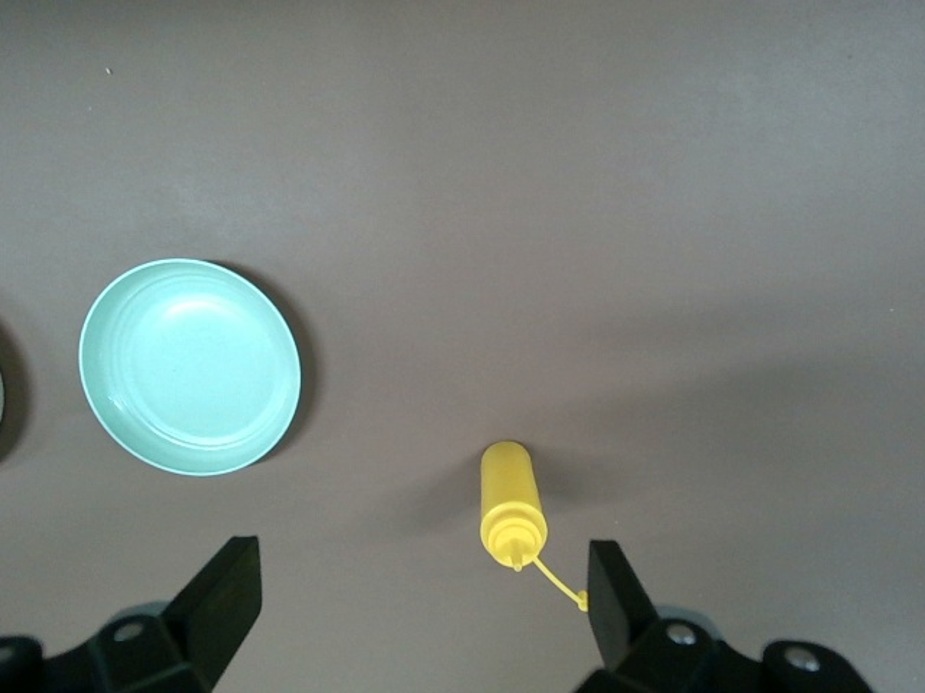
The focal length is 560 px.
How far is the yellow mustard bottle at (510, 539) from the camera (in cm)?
40.7
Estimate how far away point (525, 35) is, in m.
0.458
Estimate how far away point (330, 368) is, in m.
0.518
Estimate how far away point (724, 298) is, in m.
0.496
